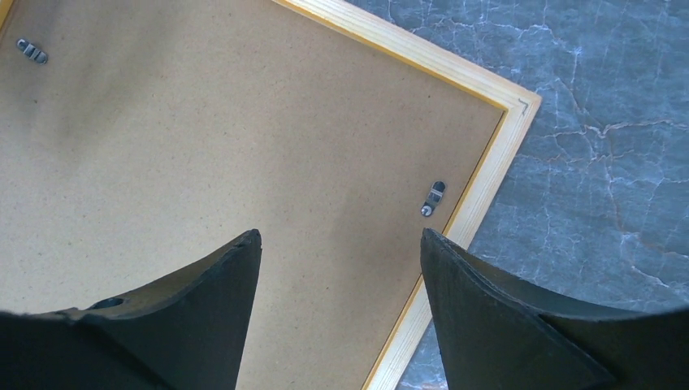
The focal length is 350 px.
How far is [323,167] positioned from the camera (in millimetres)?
225

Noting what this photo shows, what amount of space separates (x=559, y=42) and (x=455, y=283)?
0.198 metres

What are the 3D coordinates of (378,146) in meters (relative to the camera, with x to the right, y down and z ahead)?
(0.023, -0.032, 0.224)

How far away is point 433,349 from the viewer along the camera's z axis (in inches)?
8.83

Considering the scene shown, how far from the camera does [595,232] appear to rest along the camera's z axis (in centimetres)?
21.9

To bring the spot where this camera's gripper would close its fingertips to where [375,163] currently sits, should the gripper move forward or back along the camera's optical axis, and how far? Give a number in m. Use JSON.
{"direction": "forward", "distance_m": 0.075}

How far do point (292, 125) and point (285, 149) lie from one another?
16 mm

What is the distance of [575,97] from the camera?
0.219m

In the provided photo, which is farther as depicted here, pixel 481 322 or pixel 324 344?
pixel 324 344

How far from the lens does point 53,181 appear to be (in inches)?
8.79

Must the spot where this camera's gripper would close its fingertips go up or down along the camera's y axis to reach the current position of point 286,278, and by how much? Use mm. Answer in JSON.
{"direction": "down", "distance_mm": 35}

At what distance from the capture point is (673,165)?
0.217 m

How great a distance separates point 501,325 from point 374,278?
0.505 ft

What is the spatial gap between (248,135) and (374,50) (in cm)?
9.7

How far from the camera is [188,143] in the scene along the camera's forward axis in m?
0.222

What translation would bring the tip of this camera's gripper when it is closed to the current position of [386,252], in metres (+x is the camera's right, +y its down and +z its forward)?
(0.029, 0.019, 0.075)

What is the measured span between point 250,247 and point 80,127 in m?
0.173

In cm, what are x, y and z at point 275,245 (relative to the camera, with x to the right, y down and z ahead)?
(-4.4, 3.2, 22.6)

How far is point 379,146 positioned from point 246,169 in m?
0.086

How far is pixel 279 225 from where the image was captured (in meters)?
0.226

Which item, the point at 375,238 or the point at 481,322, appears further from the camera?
the point at 375,238

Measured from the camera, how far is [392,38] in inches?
8.40

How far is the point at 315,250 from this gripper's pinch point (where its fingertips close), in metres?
0.079

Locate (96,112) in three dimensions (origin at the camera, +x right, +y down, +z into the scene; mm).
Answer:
(-157, -54, 222)

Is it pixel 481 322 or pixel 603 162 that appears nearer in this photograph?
pixel 481 322
